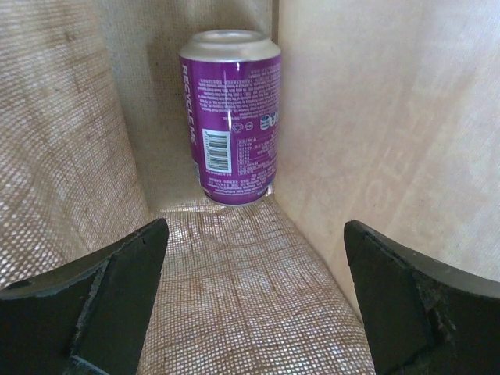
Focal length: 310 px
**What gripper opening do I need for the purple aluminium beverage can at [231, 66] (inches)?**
Around 2.3in, I'd say.

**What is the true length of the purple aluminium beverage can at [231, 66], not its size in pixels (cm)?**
11.8cm end to end.

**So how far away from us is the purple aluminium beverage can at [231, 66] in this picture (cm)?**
17.4cm, roughly.

